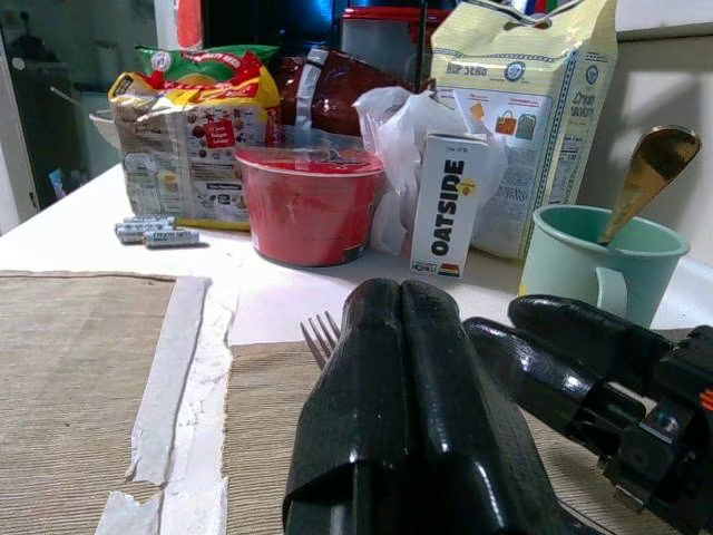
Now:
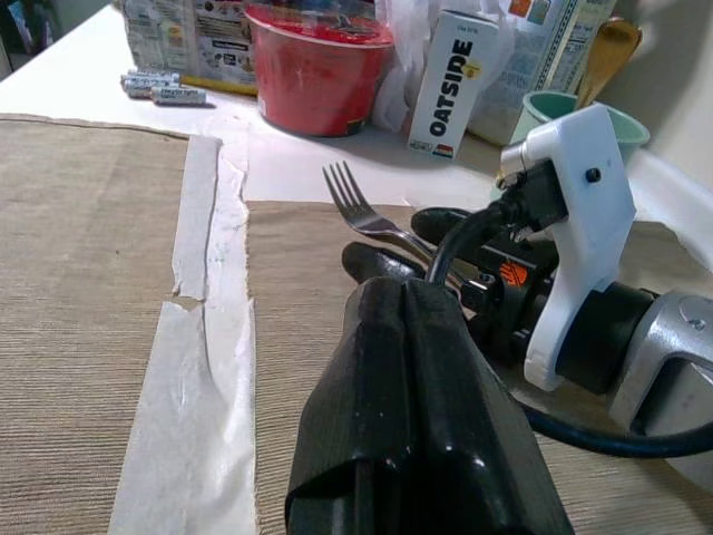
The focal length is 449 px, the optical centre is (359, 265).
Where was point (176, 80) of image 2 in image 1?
[170, 223]
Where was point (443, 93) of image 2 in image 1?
[441, 212]
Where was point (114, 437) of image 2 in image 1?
out of view
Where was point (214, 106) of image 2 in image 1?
[207, 245]
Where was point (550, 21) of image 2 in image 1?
[539, 136]
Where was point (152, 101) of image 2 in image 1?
[144, 245]
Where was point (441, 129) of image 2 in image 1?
[444, 248]
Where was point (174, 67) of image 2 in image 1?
[170, 211]
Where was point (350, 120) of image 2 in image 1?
[347, 247]
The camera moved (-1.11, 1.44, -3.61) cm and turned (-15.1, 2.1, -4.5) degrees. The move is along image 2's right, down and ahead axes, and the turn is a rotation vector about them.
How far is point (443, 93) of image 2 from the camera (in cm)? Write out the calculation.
Match in image 1: (441, 212)
Lens distortion: small
Corrected for the turn = (441, 212) rotated by (15.1, -2.1, 4.5) degrees = (438, 93)
Shift in x = 438 - 443 = -5 px, too small to triangulate
Depth by eye ≈ 37.8 cm
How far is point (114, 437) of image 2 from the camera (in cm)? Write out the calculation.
Match in image 1: out of view, so can't triangulate
Depth by eye ≈ 16.7 cm
